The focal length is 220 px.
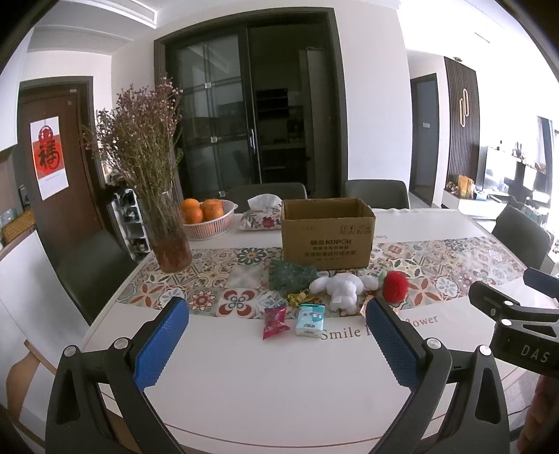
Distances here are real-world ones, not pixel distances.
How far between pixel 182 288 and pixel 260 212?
398 mm

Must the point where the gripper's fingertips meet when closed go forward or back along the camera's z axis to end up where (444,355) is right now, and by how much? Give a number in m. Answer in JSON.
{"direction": "back", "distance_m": 0.076}

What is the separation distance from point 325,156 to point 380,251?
1.389 meters

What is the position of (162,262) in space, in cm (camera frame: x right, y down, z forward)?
(-34.7, 7.5, 58.4)

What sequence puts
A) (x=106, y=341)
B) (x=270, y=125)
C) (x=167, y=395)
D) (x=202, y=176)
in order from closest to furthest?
(x=167, y=395) → (x=106, y=341) → (x=270, y=125) → (x=202, y=176)

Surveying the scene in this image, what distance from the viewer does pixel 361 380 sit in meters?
0.285

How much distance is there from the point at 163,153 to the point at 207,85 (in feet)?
4.724

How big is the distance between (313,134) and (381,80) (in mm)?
784

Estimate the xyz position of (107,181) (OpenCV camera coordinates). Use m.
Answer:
(-1.574, -0.526, 1.489)

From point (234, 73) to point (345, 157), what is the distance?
1148 millimetres

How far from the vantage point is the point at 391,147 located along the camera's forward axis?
4.801 ft

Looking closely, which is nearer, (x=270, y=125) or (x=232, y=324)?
(x=232, y=324)

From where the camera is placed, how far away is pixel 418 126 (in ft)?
9.191

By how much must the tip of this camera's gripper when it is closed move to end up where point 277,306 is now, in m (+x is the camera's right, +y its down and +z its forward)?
(0.001, 0.110, 0.305)

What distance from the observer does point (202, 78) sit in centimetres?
137.4

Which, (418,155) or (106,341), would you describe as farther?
(418,155)

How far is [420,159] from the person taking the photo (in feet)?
9.647

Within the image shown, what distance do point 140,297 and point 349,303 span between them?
541mm

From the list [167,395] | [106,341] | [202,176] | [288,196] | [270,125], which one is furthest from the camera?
[202,176]

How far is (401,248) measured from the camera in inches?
24.02

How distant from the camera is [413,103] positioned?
8.589 feet

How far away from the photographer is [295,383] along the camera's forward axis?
299 millimetres

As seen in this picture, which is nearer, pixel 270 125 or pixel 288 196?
pixel 288 196

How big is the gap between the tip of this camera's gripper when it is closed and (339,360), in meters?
0.292

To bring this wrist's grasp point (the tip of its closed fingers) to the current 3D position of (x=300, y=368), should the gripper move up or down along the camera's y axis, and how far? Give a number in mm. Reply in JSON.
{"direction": "down", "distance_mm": 194}

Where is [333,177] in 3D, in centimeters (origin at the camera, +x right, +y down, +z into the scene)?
(51.0, -54.6, 184.5)

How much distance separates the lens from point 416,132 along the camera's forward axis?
9.353 ft
